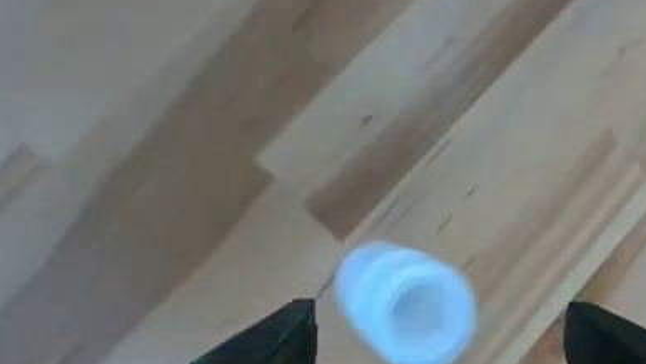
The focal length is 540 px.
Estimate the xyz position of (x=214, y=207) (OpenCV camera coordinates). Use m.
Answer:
(-0.036, 0.009, 0.191)

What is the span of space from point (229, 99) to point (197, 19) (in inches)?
1.09

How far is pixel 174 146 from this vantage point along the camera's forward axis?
0.190 metres

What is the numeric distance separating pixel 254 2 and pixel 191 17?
0.071ft

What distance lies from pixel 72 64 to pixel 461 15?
135 mm

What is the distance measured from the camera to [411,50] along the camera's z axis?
203 millimetres

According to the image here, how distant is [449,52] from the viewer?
0.671 feet

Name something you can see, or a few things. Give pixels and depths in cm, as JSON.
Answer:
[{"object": "white-capped bottle", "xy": [406, 308], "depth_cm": 14.1}]

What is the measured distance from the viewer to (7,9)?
18.6 centimetres

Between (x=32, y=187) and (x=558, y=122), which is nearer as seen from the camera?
(x=32, y=187)

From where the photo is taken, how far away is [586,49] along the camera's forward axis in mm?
212

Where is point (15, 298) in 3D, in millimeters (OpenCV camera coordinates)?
(-96, 37, 182)

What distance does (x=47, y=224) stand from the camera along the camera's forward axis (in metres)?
0.184

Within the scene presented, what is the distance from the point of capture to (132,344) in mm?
186

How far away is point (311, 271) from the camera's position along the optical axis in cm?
19.5

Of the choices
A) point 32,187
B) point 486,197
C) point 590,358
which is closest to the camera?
point 590,358

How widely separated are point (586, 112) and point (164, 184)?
16.4 cm

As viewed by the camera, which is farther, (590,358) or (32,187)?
(32,187)
